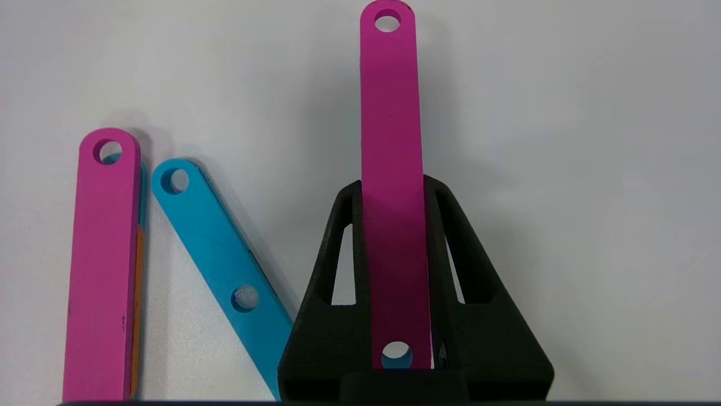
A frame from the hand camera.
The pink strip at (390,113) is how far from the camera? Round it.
around 0.13m

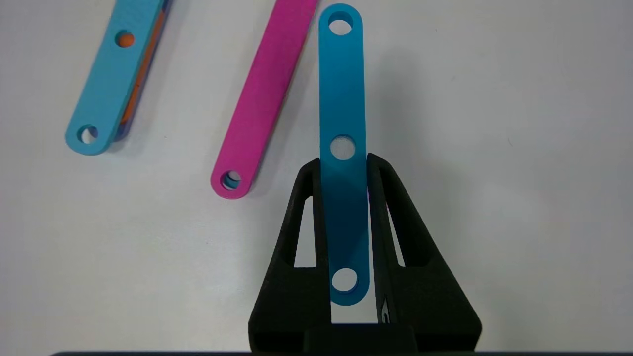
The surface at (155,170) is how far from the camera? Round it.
around 0.16m

